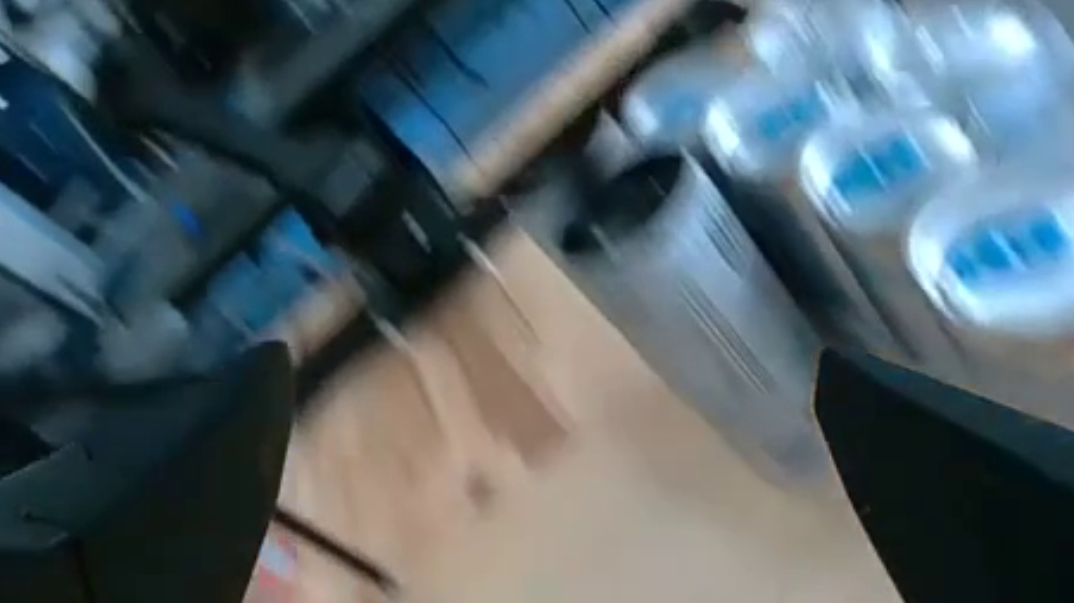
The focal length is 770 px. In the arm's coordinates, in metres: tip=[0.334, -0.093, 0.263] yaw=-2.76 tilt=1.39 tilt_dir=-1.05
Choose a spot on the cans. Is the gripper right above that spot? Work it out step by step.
Cans: pixel (915, 172)
Where the gripper would land: below the image
Offset right in the image ~ 0.068 m
Offset up in the image ~ 0.116 m
Image right, in the arm's axes = (cos(yaw), sin(yaw)) = (cos(-2.76), sin(-2.76)) = (-0.928, -0.372)
Image up, in the arm's axes = (-sin(yaw), cos(yaw)) = (0.372, -0.928)
Move = offset right * image right + offset up * image up = 0.068 * (-0.928, -0.372) + 0.116 * (0.372, -0.928) = (-0.020, -0.133) m
New position = tip + move = (0.334, -0.093) + (-0.020, -0.133) = (0.314, -0.226) m
Length of the move = sqrt((-0.020)**2 + (-0.133)**2) = 0.134 m
Lined up (within 0.02 m)? 0.134 >= 0.02, so no
